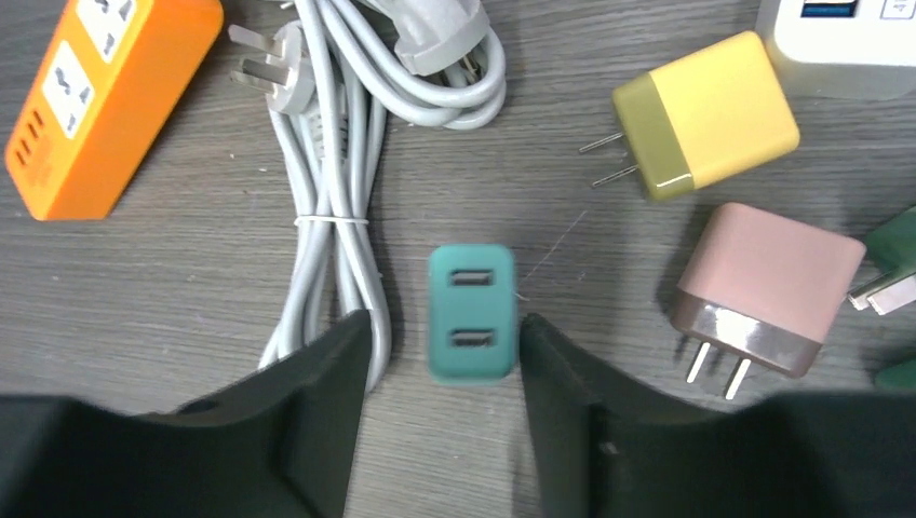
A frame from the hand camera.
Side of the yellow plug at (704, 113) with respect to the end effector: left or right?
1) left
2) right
2) right
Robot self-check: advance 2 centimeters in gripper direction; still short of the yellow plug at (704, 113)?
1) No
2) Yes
2) Yes
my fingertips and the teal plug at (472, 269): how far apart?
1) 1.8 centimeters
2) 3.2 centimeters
2) 3.2 centimeters
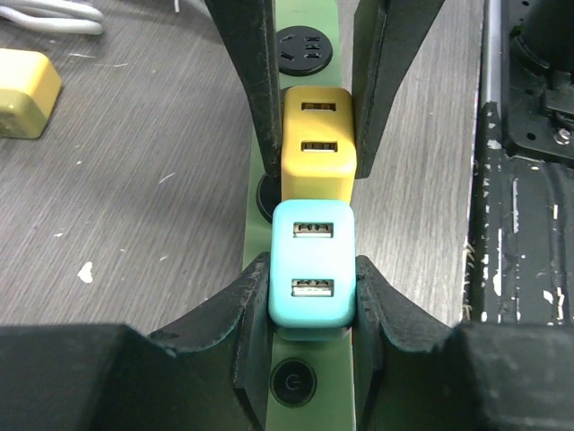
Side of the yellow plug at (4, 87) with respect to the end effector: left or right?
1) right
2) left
2) left
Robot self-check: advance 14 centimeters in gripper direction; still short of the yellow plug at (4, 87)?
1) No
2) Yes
1) No
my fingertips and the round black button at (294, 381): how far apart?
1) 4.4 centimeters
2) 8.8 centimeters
1) 4.4 centimeters
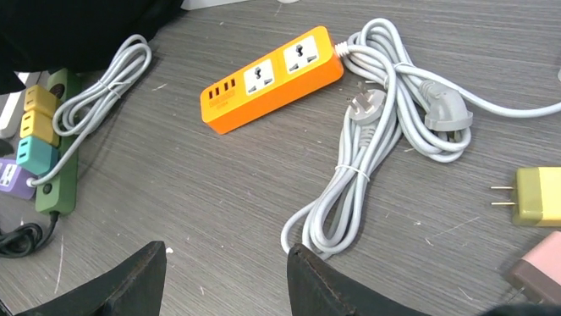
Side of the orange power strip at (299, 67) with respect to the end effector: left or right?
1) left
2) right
2) right
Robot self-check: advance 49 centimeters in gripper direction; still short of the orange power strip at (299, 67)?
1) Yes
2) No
2) No
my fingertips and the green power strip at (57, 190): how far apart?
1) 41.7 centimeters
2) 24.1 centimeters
1) 41.7 centimeters
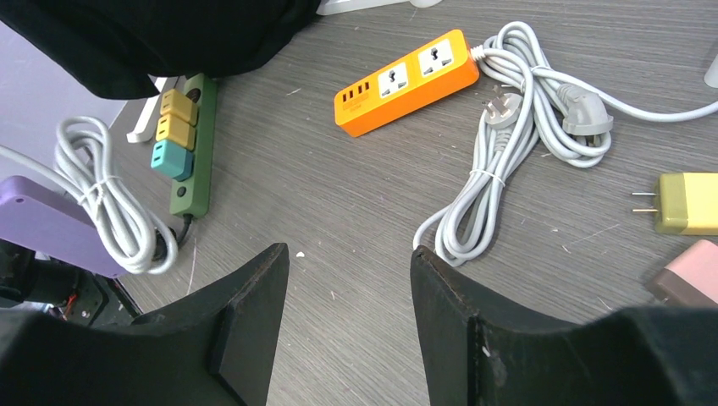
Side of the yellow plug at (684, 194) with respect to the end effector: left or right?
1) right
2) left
1) right
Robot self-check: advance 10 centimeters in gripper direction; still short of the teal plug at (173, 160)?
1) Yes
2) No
1) Yes
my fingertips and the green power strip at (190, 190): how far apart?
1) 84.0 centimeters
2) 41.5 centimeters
2) 41.5 centimeters
